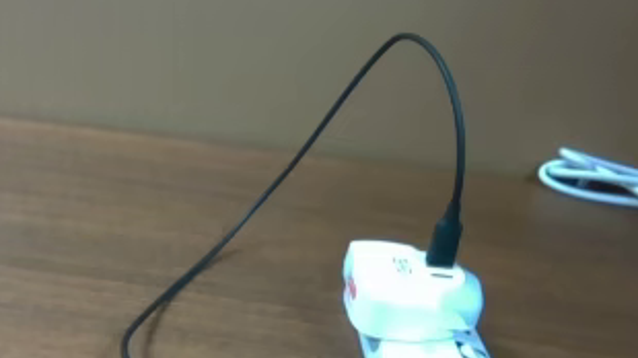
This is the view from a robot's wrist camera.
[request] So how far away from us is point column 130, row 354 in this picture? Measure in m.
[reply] 0.343
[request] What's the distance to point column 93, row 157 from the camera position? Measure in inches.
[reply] 21.4
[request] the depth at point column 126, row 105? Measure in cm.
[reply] 59.5
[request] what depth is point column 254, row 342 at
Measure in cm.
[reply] 37.3
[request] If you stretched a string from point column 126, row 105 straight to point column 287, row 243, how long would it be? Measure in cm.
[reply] 22.3
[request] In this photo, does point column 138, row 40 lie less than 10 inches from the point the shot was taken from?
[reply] no
